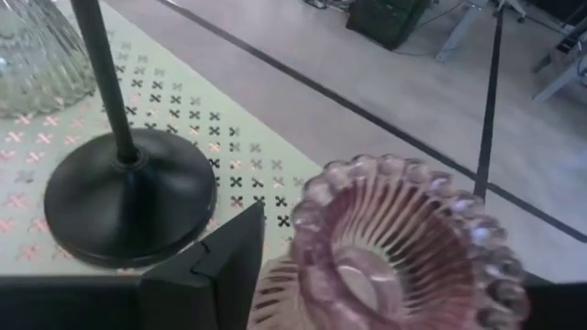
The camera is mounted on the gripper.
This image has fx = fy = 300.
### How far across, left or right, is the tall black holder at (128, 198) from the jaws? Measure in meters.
Best guess: 0.075 m to the left.

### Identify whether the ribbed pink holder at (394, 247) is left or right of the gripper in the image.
I'd say right.

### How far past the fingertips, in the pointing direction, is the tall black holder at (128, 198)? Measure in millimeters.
That'd be 9 mm.

